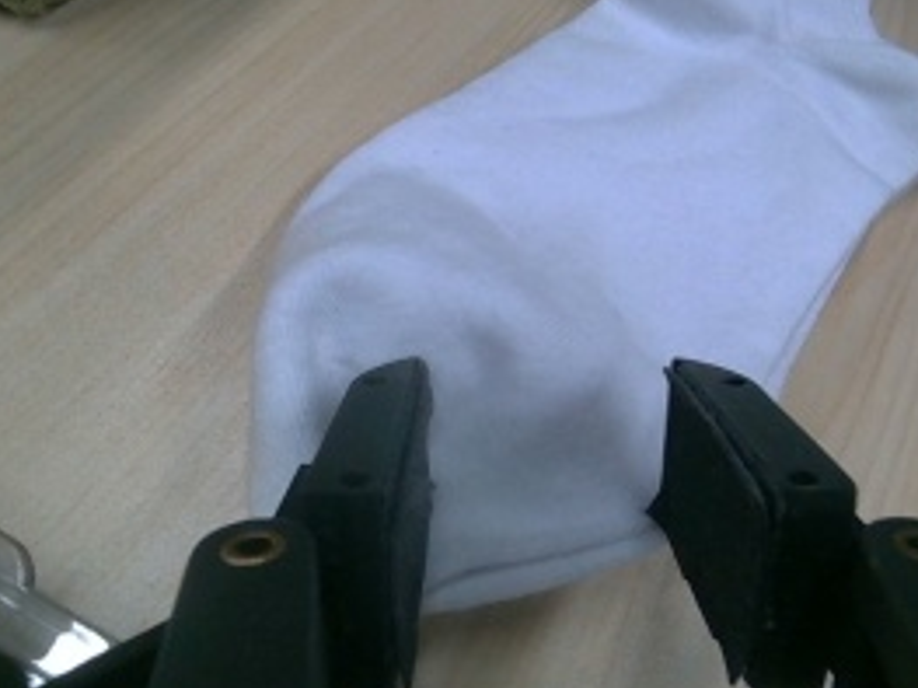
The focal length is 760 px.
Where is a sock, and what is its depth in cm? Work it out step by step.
Position in the image: (602, 221)
Opposite edges: (409, 117), (742, 372)
Size in the image = √((742 − 409)² + (372 − 117)²) = 419 px
Physical size ≈ 7.5 cm
Distance from the camera = focal length × physical size ÷ size in the image = 760 × 7.5 ÷ 419 = 13.6 cm
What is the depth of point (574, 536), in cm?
9.8
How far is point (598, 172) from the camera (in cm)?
14.6
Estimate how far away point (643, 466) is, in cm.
10.2
